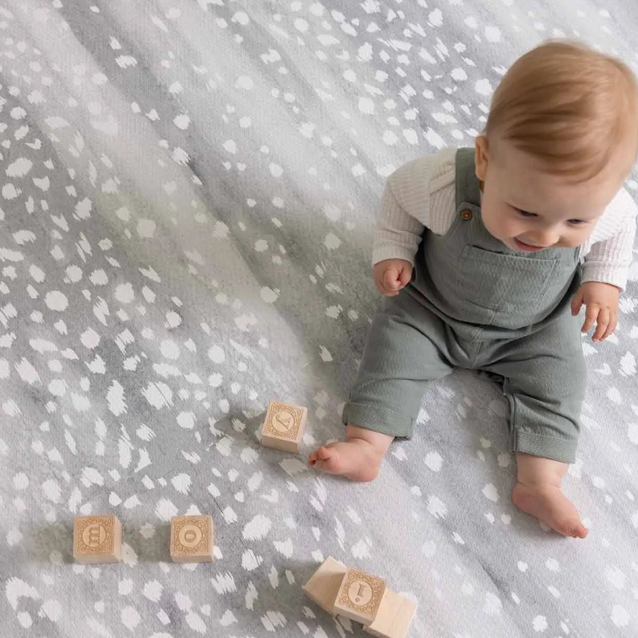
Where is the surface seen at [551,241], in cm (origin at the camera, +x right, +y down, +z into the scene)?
(22, -8, 81)

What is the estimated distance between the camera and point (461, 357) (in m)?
1.02

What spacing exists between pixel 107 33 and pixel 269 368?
57 cm

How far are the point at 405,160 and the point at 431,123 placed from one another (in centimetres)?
8

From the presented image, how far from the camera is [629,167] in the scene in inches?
30.3

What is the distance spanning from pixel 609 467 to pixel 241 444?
45 centimetres

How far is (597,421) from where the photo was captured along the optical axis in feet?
3.44

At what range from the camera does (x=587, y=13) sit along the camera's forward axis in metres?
1.34

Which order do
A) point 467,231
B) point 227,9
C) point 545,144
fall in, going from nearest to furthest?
point 545,144 < point 467,231 < point 227,9

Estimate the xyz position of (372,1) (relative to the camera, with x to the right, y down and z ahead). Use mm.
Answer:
(83, -492, 1316)

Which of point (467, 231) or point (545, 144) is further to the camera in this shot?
point (467, 231)

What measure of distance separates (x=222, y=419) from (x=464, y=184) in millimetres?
398

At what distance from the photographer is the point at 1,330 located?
41.0 inches

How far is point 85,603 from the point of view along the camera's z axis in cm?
91

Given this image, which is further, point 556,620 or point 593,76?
point 556,620

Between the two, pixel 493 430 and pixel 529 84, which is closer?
pixel 529 84

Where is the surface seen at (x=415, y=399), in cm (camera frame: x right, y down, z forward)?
(12, 10, 101)

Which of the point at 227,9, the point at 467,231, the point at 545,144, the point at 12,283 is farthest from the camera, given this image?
the point at 227,9

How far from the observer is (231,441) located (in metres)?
1.00

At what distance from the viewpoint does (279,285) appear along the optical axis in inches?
43.3

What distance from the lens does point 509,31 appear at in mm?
1312

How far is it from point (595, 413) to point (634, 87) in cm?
45

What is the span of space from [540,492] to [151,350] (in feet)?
1.64
